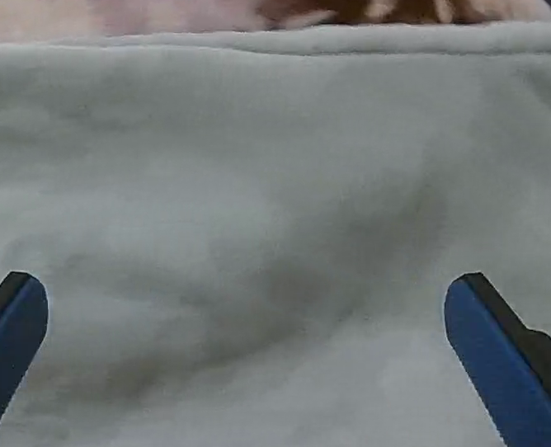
Could you estimate how far the surface at [78, 424] is from the camera? -> Approx. 161 mm
The surface at [78, 424] to the surface at [486, 42], how far? -> Approx. 205 mm
what is distance between the surface at [172, 115] and the surface at [27, 186] -> Approx. 57 mm
In terms of distance to the camera, which is greater: the surface at [486, 42] or the surface at [483, 11]? -> The surface at [483, 11]
From the camera's point of view, is the surface at [469, 432] more than 100 mm away? True or false? -> True
Tell me the distance from the viewpoint to the surface at [426, 407]. -> Approx. 163 mm
